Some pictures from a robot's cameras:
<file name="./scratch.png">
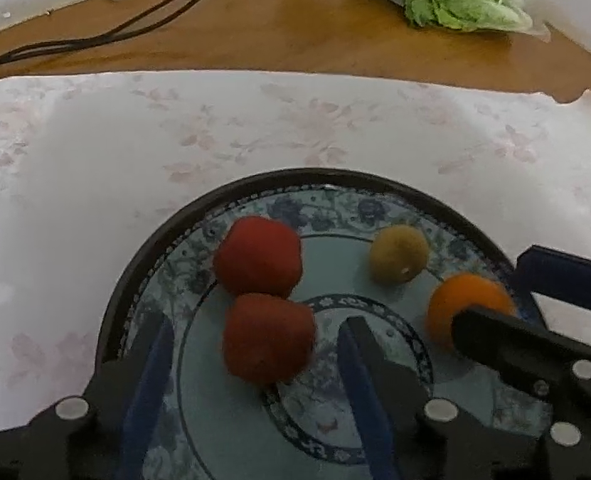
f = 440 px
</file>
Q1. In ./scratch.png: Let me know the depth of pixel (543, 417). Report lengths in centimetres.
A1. 14.3

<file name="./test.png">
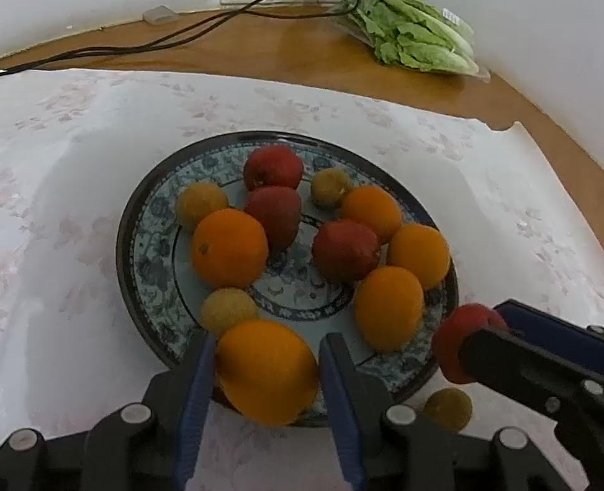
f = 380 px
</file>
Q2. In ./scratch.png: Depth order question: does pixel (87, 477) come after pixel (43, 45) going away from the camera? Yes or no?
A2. no

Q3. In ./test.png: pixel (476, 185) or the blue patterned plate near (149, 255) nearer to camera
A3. blue patterned plate near (149, 255)

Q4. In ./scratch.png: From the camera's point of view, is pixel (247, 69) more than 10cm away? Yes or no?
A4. yes

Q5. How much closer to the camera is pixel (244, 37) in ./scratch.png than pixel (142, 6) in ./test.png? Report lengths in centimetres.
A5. 5.4

